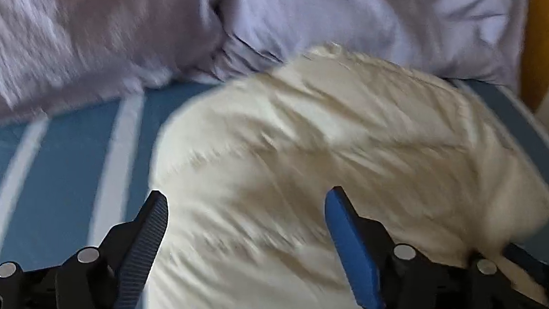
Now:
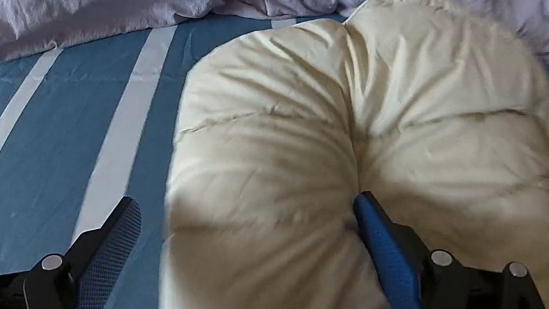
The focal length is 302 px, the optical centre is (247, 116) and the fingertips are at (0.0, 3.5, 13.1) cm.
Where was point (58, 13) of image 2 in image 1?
[46, 89]
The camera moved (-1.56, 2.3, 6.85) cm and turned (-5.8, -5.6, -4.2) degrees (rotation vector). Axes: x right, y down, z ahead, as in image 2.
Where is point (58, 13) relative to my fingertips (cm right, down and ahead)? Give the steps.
Match in image 1: (46, 89)
Lens distortion: too large to triangulate
Depth by eye ≈ 25.0 cm
Right of the camera ≈ -19.2 cm
Down from the camera ≈ -10.4 cm
From the fingertips = (right, down, depth) − fingertips = (-19.2, -10.4, 25.0) − (0.0, 3.5, 13.1) = (-19.2, -13.9, 11.9) cm
Between the fingers? no
